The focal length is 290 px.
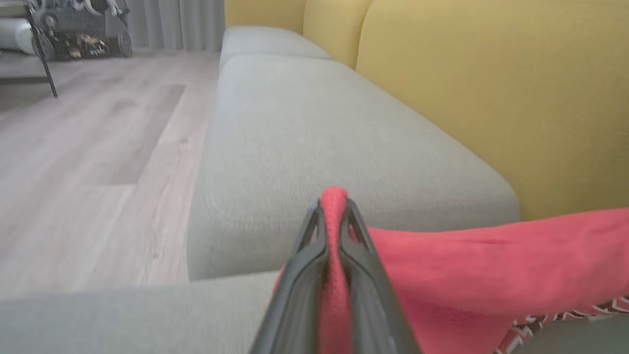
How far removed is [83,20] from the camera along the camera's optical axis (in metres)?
2.366

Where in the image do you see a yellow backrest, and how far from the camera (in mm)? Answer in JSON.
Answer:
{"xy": [513, 75], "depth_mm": 553}

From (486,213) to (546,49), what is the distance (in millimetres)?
326

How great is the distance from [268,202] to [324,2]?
5.818 feet

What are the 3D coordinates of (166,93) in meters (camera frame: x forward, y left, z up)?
(1.807, 0.904, 0.509)

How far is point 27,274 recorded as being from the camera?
25.74 inches

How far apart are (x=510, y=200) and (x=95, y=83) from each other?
2299 millimetres

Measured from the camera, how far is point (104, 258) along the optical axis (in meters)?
0.713

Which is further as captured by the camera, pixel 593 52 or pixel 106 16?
pixel 106 16

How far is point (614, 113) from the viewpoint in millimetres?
396

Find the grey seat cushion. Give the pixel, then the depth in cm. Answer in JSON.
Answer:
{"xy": [308, 134], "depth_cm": 53.8}

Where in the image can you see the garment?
[513,258]

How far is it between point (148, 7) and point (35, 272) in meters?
3.034

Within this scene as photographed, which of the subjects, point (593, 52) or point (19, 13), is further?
point (19, 13)

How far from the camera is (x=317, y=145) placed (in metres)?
0.503

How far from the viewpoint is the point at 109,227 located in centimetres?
80.3

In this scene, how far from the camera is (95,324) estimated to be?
0.696 ft

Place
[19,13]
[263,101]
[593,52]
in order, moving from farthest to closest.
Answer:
[19,13]
[263,101]
[593,52]

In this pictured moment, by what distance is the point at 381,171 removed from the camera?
46.1 cm

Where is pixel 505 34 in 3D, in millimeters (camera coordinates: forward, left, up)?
(575, -401, 301)
